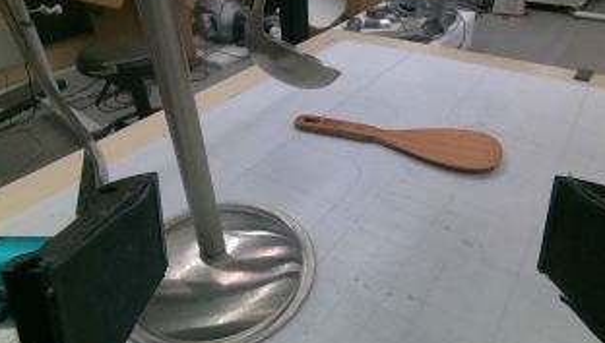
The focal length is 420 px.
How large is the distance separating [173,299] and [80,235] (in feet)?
0.764

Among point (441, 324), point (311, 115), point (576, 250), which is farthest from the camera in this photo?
point (311, 115)

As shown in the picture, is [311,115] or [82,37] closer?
[311,115]

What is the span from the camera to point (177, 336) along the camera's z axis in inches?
10.33

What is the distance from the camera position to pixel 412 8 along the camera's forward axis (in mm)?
2434

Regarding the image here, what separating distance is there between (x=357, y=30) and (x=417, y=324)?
6.762 feet

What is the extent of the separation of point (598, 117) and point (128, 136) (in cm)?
54.9

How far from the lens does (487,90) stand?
553 mm

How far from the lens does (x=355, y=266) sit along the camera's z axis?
0.310m

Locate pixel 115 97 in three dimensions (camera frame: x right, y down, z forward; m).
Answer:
(-0.910, -0.359, 2.061)

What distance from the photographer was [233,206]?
367mm

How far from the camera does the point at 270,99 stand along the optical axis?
21.63 inches

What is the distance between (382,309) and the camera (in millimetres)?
279

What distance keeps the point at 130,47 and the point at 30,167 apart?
0.656 metres

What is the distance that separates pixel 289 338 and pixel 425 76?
44.9cm

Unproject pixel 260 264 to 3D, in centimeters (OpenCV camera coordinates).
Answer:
(-3.0, 6.8, 30.9)

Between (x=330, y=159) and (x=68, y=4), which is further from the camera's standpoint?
(x=68, y=4)

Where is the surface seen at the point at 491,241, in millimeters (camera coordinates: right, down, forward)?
(148, 55, 326)

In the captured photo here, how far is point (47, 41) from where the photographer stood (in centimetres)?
235.0

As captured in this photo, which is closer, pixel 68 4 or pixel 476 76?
pixel 476 76

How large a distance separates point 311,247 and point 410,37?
191.0 centimetres

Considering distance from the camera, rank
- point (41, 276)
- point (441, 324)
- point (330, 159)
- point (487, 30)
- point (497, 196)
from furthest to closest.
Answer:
point (487, 30)
point (330, 159)
point (497, 196)
point (441, 324)
point (41, 276)

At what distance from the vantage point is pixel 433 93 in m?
0.547
